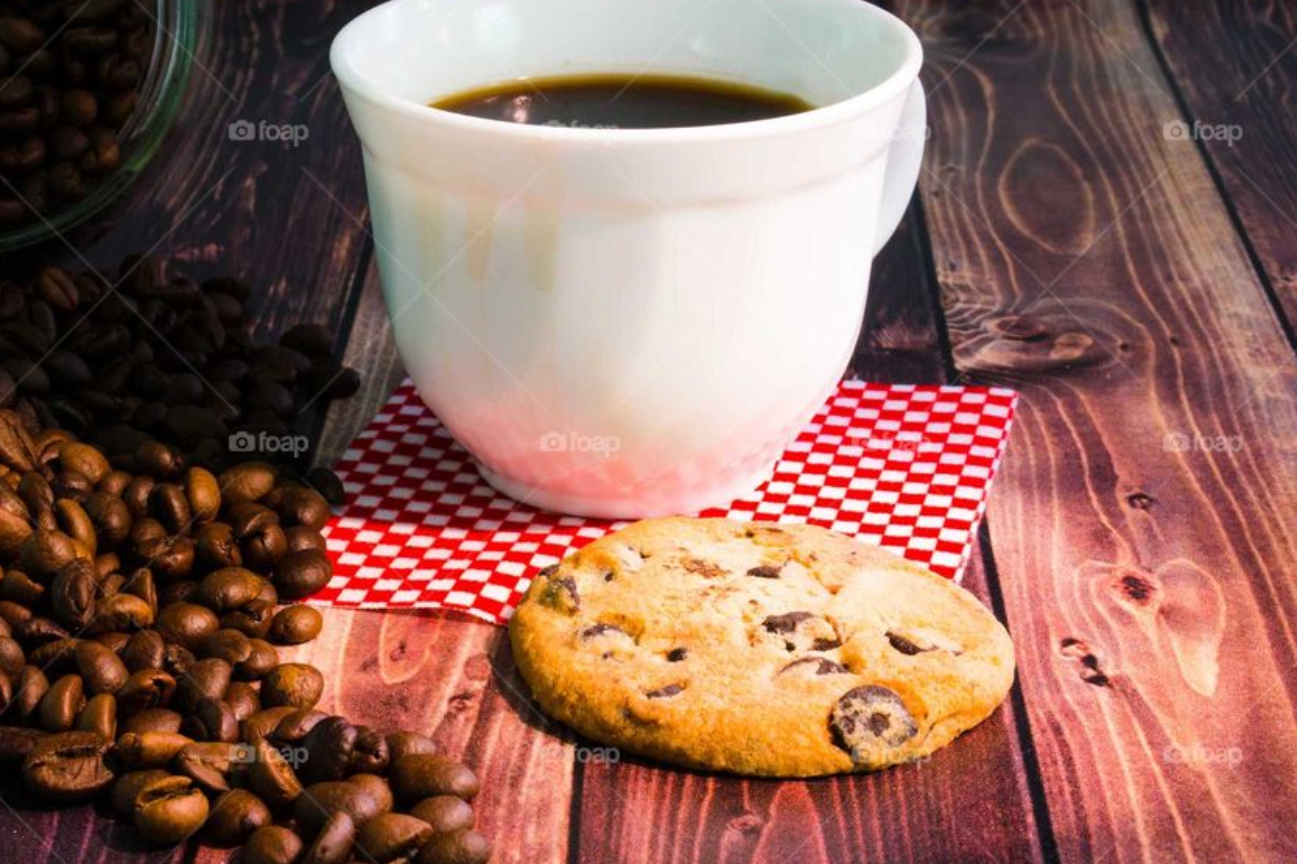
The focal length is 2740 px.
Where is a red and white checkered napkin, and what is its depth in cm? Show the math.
Pixel: (818, 481)
Edge pixels: (326, 531), (998, 456)
Size in pixels = √((998 − 326)² + (531 − 456)²) = 676 px
Physical size ≈ 10.0 cm
Distance = focal length × physical size / size in pixels = 2740 × 10.0 / 676 = 40.5 cm
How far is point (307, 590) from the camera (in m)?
0.379
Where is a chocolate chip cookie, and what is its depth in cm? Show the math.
Pixel: (757, 649)
Edge pixels: (509, 626), (1014, 668)
Size in pixels = √((1014 − 509)² + (668 − 626)²) = 507 px
Physical size ≈ 6.5 cm
Distance = focal length × physical size / size in pixels = 2740 × 6.5 / 507 = 35.1 cm
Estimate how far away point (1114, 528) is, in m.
0.396
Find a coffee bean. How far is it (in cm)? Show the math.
Pixel: (432, 777)
Edge pixels: (390, 776), (480, 783)
Size in pixels = √((480 − 390)² + (783 − 776)²) = 90 px
Physical size ≈ 1.1 cm
Distance = focal length × physical size / size in pixels = 2740 × 1.1 / 90 = 33.5 cm
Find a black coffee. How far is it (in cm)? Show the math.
Pixel: (622, 103)
Edge pixels: (432, 103), (811, 106)
Size in pixels = √((811 − 432)² + (106 − 103)²) = 379 px
Physical size ≈ 5.5 cm
Distance = focal length × physical size / size in pixels = 2740 × 5.5 / 379 = 39.8 cm
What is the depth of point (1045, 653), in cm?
36.6
